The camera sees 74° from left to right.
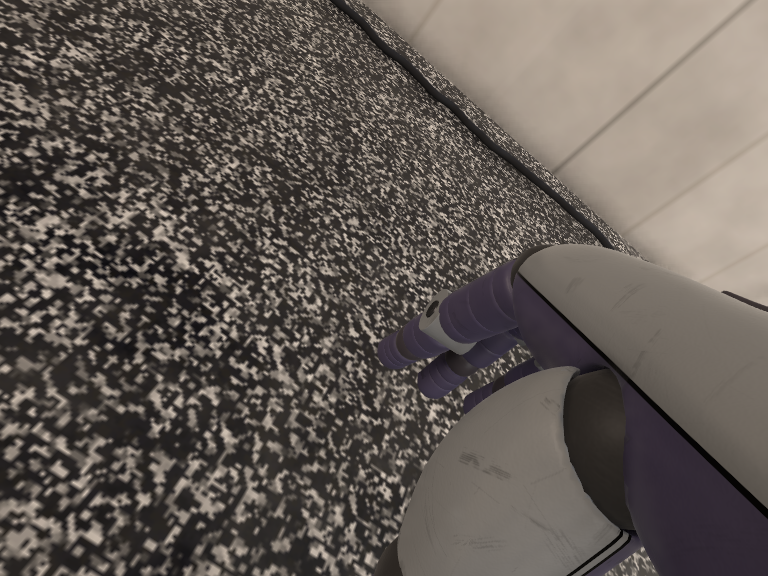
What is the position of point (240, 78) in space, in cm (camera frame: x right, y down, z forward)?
(-15.3, -22.4, 54.2)

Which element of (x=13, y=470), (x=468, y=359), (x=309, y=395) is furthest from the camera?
(x=309, y=395)

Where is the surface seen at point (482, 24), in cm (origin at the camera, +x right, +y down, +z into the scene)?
(16.4, -43.9, 84.6)

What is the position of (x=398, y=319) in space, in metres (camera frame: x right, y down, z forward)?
(0.014, 0.030, 0.479)

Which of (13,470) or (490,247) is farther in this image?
(490,247)

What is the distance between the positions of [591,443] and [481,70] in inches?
36.21

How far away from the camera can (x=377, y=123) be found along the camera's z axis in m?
0.657

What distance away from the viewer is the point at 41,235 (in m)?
0.329

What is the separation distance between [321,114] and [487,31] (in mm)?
421

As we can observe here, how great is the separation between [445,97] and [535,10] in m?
0.205

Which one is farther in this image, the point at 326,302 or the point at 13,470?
the point at 326,302

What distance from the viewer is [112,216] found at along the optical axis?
36.6cm

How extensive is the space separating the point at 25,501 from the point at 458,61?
0.871m

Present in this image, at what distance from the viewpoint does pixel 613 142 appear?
890 millimetres

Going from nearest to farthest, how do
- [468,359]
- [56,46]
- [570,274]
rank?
[570,274]
[468,359]
[56,46]

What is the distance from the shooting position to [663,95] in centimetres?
82.3

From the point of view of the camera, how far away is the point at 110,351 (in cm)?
31.5

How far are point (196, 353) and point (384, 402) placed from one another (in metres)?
0.154

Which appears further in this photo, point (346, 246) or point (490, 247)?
point (490, 247)

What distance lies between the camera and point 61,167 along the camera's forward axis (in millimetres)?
364

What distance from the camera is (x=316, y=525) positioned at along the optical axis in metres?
0.329

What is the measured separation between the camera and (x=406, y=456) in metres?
0.399

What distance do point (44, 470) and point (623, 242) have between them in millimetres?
932
